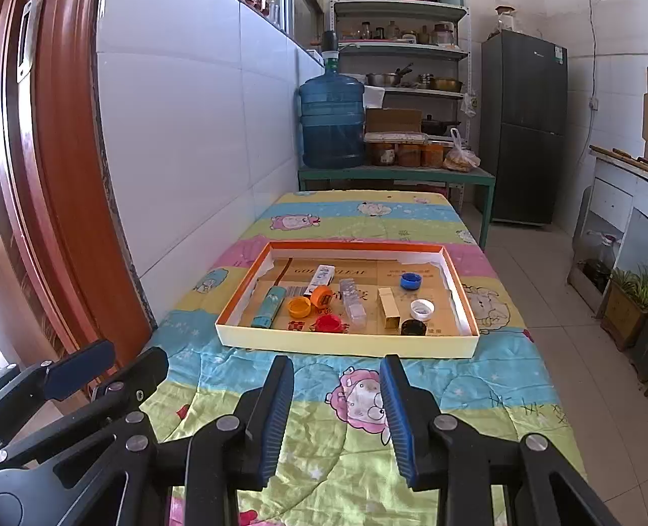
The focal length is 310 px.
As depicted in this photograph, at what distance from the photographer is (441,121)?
83.68 inches

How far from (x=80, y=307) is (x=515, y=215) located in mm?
2441

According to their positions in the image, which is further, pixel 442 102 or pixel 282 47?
pixel 442 102

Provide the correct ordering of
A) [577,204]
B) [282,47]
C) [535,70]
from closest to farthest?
[282,47] → [535,70] → [577,204]

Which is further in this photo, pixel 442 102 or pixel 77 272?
pixel 442 102

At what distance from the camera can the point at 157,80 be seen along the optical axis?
34.2cm

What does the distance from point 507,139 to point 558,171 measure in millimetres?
505

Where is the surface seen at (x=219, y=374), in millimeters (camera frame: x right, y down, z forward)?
(-117, 120, 311)

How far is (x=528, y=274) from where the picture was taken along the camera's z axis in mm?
1415

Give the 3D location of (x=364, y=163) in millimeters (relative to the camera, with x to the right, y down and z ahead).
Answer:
(167, -419, 1241)

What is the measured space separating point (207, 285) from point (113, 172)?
0.24m

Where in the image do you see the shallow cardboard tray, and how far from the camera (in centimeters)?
(347, 341), 31.8 centimeters

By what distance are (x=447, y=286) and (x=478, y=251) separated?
6.50 inches

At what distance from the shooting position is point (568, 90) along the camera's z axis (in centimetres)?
151.2

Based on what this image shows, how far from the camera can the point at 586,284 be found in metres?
1.13

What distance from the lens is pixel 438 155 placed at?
117.8 cm

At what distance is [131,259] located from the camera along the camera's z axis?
0.34m

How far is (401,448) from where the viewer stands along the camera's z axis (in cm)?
7.5
